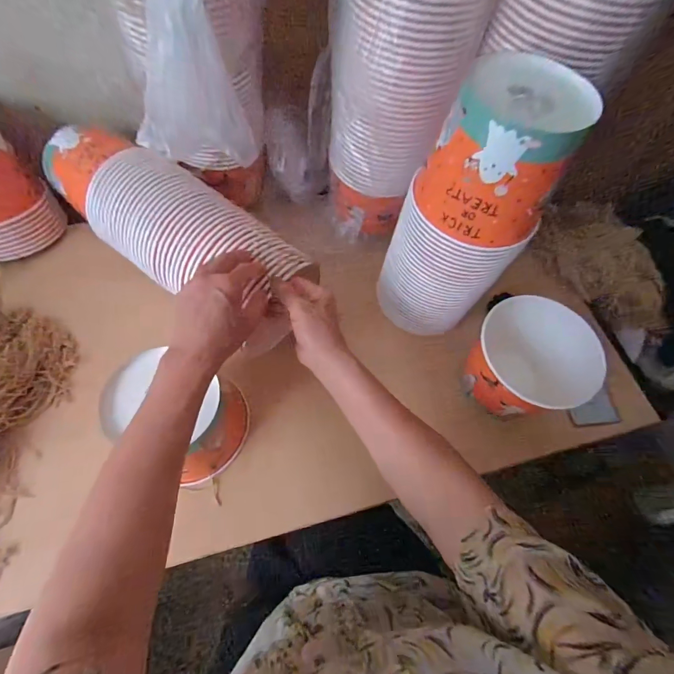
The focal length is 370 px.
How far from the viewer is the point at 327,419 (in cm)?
57.2

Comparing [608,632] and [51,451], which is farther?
[51,451]

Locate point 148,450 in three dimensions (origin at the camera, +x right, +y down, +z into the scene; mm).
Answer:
(-162, 98, 315)

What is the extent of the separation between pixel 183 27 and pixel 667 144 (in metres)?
0.661

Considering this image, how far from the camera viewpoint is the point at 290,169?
614mm

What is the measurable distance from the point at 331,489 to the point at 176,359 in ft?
1.059

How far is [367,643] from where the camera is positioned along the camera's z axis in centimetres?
30.2

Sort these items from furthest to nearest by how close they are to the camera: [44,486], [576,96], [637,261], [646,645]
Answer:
[637,261] > [44,486] > [576,96] > [646,645]

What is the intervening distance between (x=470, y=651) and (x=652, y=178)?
678 mm

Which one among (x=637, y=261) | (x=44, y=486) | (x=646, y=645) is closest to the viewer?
(x=646, y=645)

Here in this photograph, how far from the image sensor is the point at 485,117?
334 millimetres

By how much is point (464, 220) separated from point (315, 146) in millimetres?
304

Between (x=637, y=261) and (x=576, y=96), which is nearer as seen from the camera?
(x=576, y=96)

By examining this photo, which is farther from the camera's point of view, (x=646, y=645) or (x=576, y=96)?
(x=576, y=96)

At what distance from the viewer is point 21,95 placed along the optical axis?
1.882ft

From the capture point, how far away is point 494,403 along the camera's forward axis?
524 mm

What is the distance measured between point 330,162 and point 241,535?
1.873 ft

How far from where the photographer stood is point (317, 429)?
56.9 cm

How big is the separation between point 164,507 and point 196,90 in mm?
435

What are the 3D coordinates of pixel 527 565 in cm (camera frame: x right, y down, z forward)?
(15.4, 18.5, 29.8)

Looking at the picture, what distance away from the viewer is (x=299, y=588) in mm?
477

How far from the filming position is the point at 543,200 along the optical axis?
38.0cm

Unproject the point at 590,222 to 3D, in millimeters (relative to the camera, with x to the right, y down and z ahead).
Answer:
(455, -206, 659)
